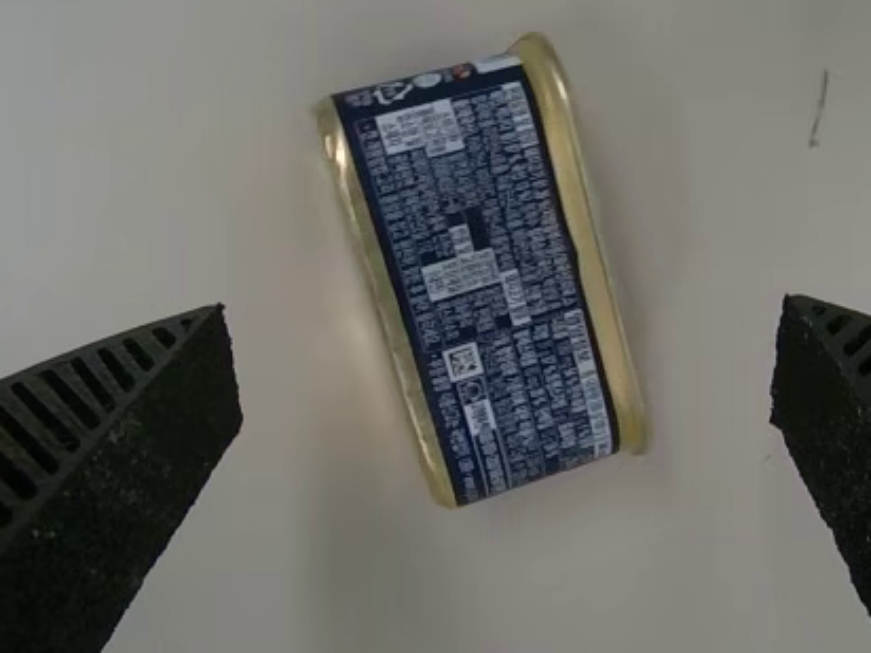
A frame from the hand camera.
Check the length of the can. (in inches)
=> 3.6
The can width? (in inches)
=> 1.9
